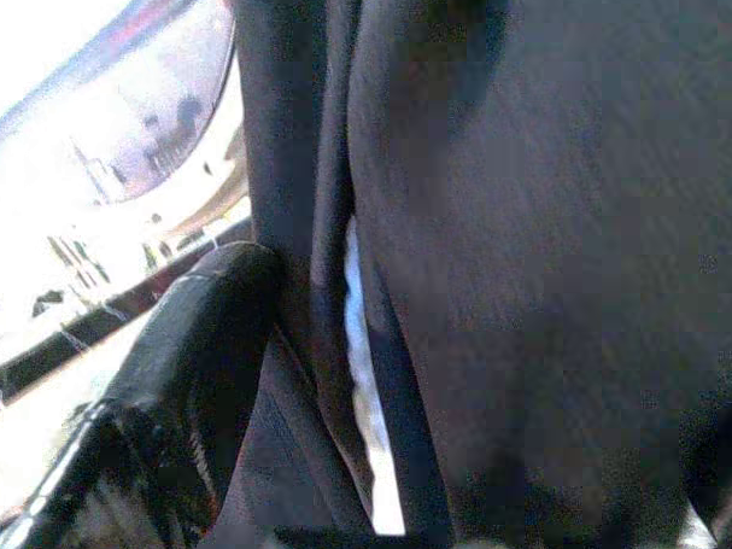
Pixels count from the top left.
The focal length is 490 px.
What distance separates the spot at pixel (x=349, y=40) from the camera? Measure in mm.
~68mm
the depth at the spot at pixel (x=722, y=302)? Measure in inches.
~2.1in
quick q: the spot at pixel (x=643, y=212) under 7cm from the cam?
yes
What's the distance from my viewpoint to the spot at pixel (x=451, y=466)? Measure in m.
~0.078m
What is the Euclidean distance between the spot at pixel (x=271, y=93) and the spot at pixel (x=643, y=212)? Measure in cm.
~6.1cm
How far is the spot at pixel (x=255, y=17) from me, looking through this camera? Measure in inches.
~3.2in
